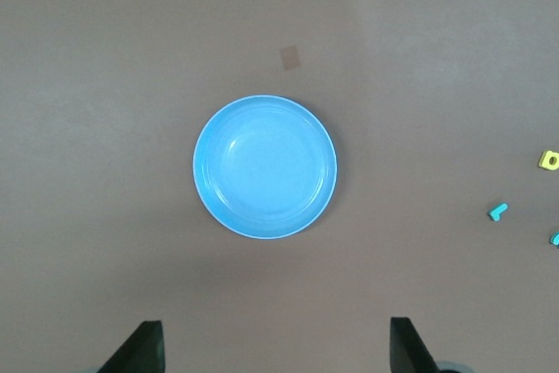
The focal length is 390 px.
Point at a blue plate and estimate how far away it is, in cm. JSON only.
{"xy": [264, 163], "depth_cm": 54.3}
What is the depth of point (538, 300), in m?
0.56
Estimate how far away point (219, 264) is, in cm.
57.3
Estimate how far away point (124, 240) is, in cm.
57.5
